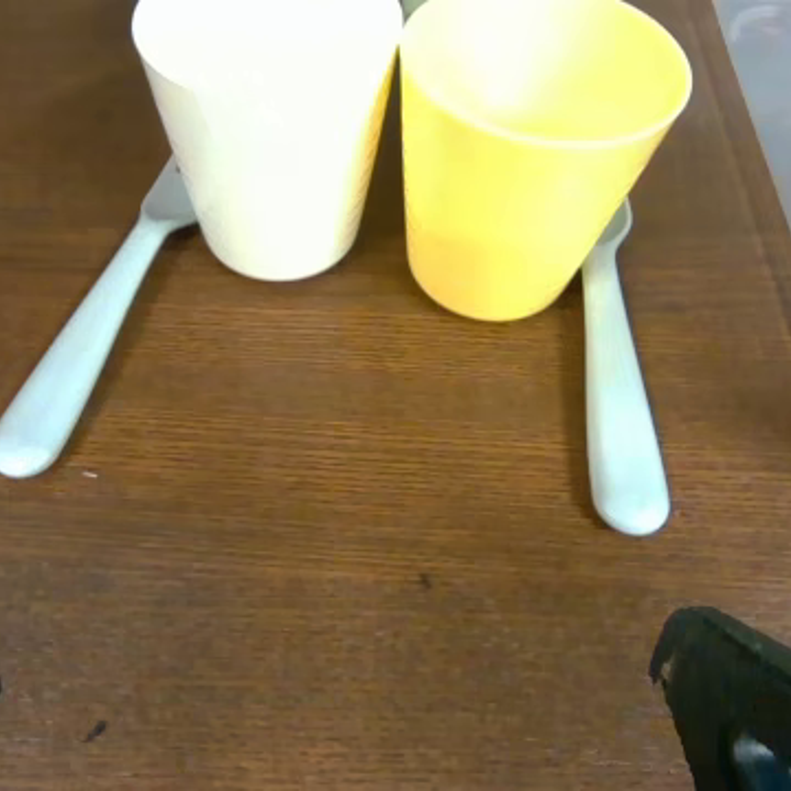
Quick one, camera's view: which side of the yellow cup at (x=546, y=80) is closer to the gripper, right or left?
Left
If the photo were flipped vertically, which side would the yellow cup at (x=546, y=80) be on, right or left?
Right
